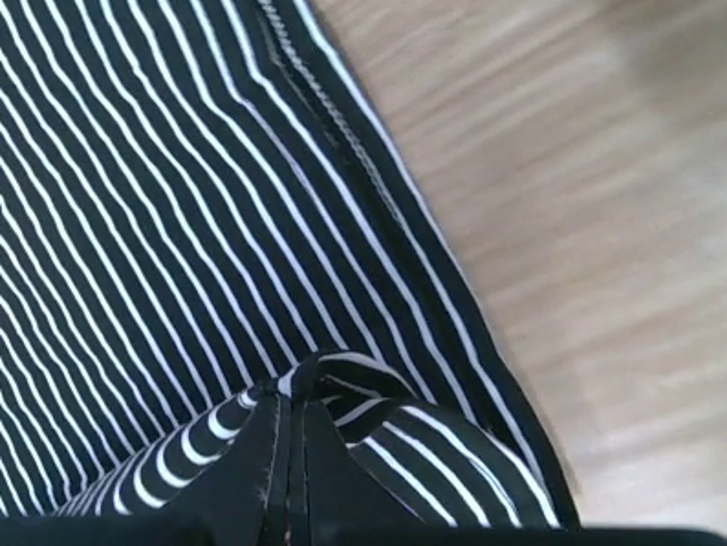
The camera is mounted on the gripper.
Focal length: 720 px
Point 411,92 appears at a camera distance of 224 millimeters.
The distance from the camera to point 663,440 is 217 millimeters.
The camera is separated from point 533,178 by 217 millimeters.
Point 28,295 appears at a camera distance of 284 millimeters.
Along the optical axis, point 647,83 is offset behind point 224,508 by 122 millimeters.
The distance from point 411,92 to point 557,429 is 114 millimeters.
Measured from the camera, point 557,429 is 227 millimeters away.
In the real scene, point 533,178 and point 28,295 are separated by 202 millimeters, point to point.
